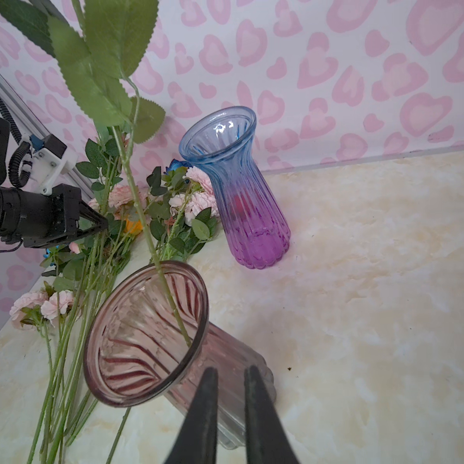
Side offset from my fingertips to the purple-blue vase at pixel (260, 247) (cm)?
5 centimetres right
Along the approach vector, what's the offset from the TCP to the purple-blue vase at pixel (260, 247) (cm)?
~28 centimetres
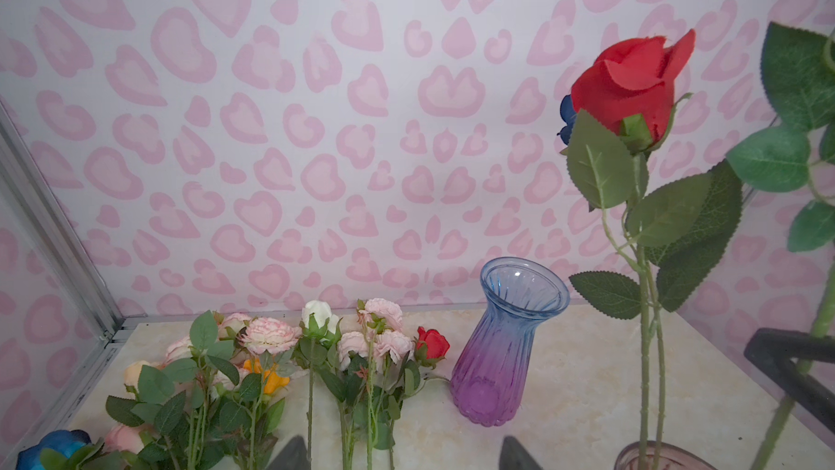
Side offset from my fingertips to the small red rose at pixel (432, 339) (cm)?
6 centimetres right
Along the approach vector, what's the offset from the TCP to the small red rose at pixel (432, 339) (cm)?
~36 centimetres
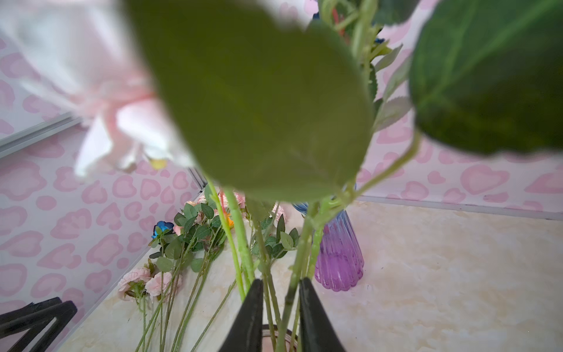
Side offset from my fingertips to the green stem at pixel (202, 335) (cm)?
15 centimetres left
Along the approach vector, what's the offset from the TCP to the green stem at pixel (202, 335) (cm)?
~16 centimetres
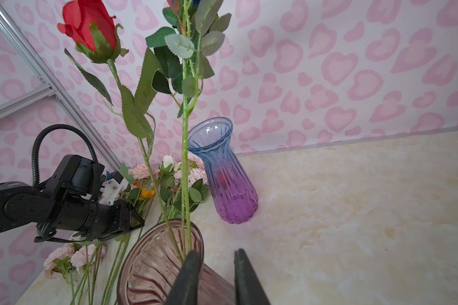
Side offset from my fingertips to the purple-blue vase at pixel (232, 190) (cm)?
4 centimetres right
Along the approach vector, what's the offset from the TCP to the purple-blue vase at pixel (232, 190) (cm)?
~25 centimetres
